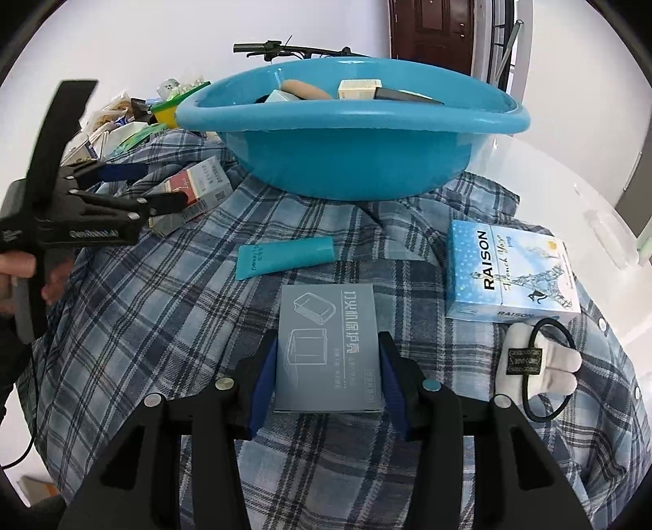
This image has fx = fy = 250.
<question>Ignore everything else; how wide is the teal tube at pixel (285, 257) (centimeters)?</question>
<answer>2.1</answer>
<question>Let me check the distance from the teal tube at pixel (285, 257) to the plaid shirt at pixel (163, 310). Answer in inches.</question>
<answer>4.1</answer>
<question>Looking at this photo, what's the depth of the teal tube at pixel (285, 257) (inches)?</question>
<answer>6.4</answer>
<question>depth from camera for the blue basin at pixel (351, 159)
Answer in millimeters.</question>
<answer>140</answer>
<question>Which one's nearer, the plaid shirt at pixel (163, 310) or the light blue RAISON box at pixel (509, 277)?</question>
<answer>light blue RAISON box</answer>
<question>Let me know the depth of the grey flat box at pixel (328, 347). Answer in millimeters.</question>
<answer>108</answer>
